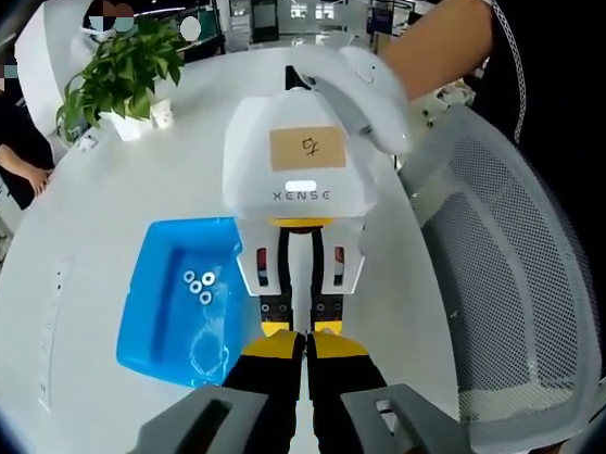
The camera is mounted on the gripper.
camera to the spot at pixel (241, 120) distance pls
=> about 3.5 inches
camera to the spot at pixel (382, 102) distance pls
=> about 2.8 inches
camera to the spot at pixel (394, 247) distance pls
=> about 10.5 inches
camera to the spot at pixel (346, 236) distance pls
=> about 5.7 inches
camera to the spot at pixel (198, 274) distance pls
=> about 9.6 inches
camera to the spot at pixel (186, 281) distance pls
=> about 9.4 inches
